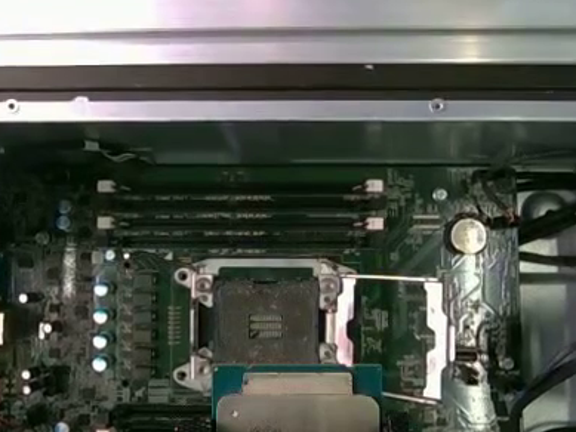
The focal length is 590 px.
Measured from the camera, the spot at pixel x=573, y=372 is 0.279 metres away.
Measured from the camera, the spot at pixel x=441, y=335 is 0.333 metres away.
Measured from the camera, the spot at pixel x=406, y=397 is 0.330 metres away.
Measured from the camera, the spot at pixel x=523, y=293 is 0.351 metres away.
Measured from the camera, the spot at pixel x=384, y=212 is 0.334 metres away.
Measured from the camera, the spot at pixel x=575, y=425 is 0.345 metres away.
